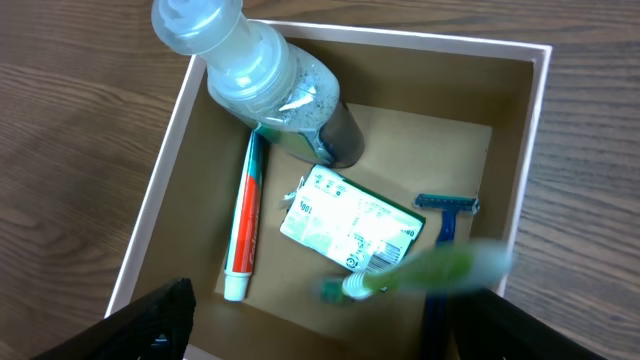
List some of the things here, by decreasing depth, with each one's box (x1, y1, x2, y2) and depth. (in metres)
toothpaste tube: [224, 131, 263, 301]; 0.247 m
cardboard box: [106, 22, 551, 360]; 0.239 m
white soap package: [280, 165, 425, 272]; 0.224 m
blue razor: [414, 194, 479, 360]; 0.217 m
clear pump bottle: [152, 0, 364, 167]; 0.156 m

